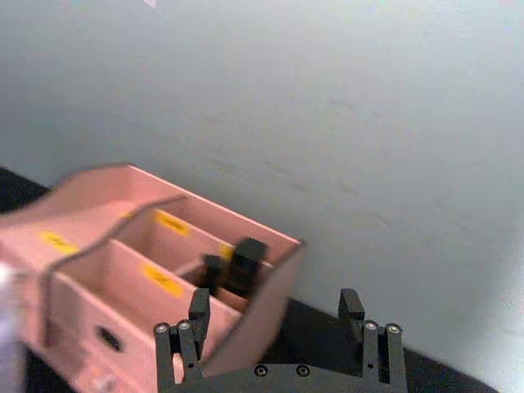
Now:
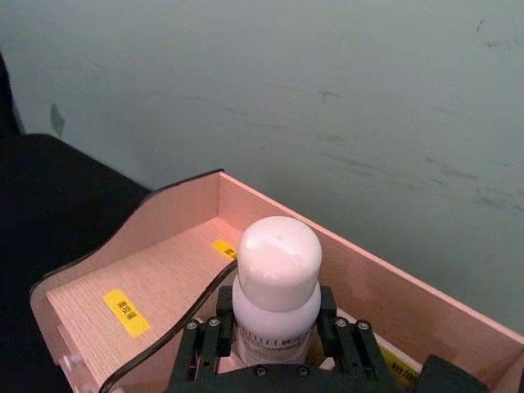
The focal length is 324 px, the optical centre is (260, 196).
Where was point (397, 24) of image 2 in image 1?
[246, 83]
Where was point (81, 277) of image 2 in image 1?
[18, 224]
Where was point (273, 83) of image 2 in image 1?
[172, 110]
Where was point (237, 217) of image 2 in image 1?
[141, 198]
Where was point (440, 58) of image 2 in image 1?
[268, 104]
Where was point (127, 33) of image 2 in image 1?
[56, 61]
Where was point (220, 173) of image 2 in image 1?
[130, 166]
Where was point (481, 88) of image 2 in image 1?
[287, 122]
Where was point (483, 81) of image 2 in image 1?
[288, 118]
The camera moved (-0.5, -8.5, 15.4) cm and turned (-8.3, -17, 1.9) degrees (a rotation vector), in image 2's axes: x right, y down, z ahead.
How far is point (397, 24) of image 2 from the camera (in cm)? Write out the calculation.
Match in image 1: (246, 83)
Lens distortion: small
Corrected for the turn = (246, 83) rotated by (8.3, 17, -1.9) degrees = (341, 21)
Shift in x = 341 − 397 = -56 px
Pixels from centre = 341 − 260 = 81 px
Depth = (focal length × move right − pixels from centre × move ahead) ÷ shift = (324 × (-0.5) − 81 × 15.4) ÷ (-56) = (-162 − 1247.4) ÷ (-56) = -1409.4 ÷ (-56) = 25.2 cm
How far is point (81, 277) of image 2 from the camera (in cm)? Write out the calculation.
Match in image 1: (18, 224)
Lens distortion: small
Corrected for the turn = (18, 224) rotated by (8.3, 17, -1.9) degrees = (144, 181)
Shift in y = 181 − 277 = -96 px
Pixels from centre = 181 − 196 = -15 px
Depth = (focal length × move down − pixels from centre × move ahead) ÷ shift = (324 × (-8.5) − (-15) × 15.4) ÷ (-96) = (-2754 − (-231)) ÷ (-96) = -2523 ÷ (-96) = 26.3 cm
